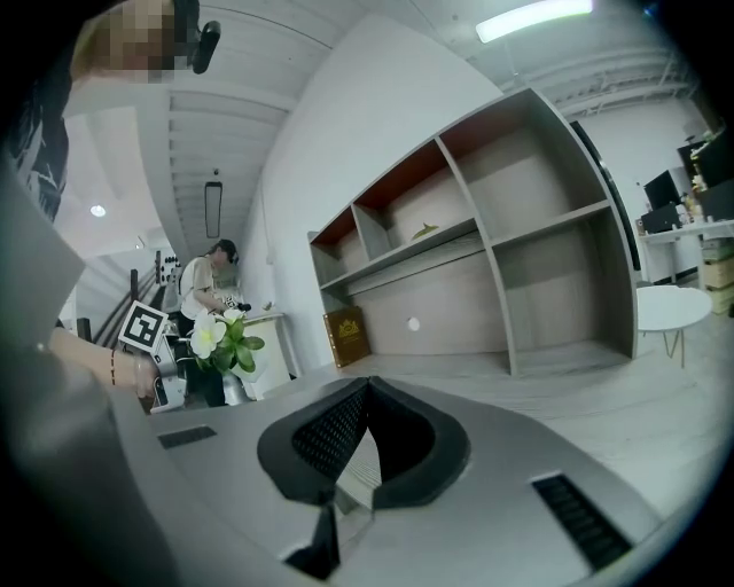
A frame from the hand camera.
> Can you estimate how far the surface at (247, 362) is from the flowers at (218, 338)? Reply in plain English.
approx 2.2in
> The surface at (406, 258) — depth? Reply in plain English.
21.3in, roughly.
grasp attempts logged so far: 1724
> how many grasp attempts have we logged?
1724 grasp attempts
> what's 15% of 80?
12
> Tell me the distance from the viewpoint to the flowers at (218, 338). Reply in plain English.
Looks like 7.7in.
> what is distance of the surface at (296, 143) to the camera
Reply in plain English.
Depth: 40.9in.
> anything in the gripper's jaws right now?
No, the jaws don't appear to be holding anything.
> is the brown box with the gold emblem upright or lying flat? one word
upright
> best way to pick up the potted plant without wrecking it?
grip the pot, not the petals
